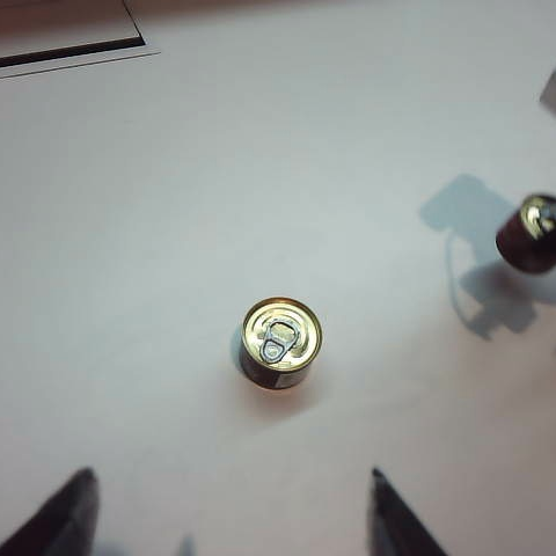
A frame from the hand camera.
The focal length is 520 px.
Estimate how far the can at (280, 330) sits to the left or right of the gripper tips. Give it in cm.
Right by 0.6 centimetres
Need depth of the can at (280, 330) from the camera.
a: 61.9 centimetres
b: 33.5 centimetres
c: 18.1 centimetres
b
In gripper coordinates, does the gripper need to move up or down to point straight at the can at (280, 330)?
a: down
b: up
a
